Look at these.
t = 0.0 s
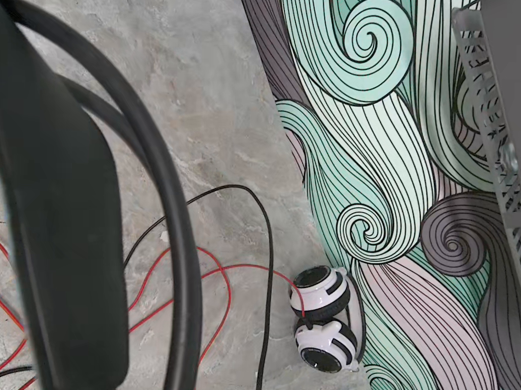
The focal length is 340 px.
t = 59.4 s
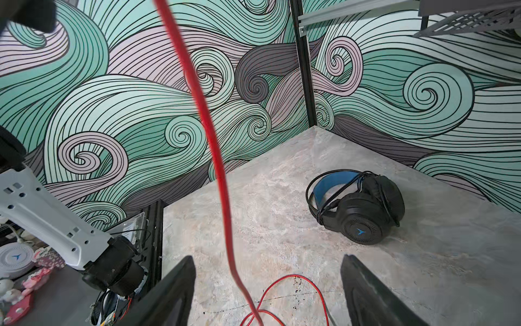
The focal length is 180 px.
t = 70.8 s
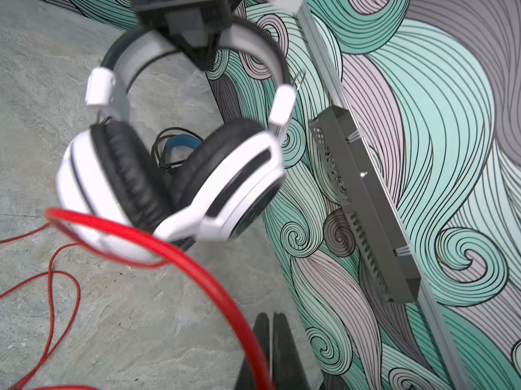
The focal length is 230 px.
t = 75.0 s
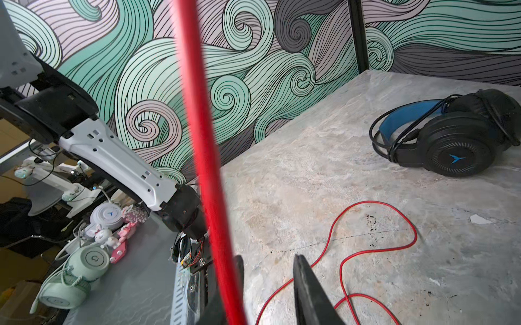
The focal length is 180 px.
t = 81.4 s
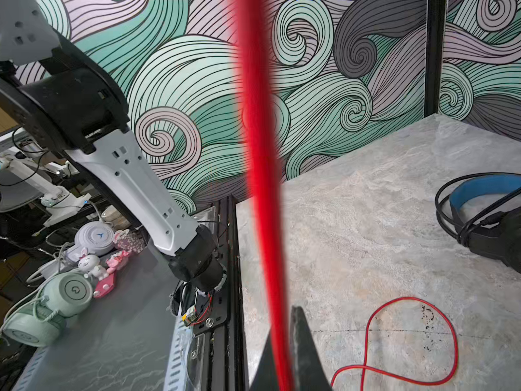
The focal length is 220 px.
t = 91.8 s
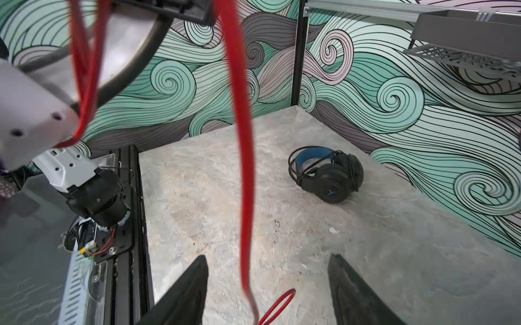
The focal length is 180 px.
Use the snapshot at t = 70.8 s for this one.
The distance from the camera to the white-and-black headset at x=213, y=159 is 14 cm.
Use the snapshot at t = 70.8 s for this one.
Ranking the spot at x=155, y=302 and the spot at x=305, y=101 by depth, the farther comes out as the spot at x=305, y=101.
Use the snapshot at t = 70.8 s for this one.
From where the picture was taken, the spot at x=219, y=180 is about 14 cm away.
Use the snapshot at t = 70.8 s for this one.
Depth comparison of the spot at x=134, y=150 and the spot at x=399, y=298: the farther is the spot at x=399, y=298.
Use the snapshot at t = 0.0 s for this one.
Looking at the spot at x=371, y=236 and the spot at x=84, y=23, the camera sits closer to the spot at x=84, y=23.
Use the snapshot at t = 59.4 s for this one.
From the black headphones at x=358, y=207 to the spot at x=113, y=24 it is 74 cm.
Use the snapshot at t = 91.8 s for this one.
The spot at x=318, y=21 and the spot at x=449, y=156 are 61 cm apart.
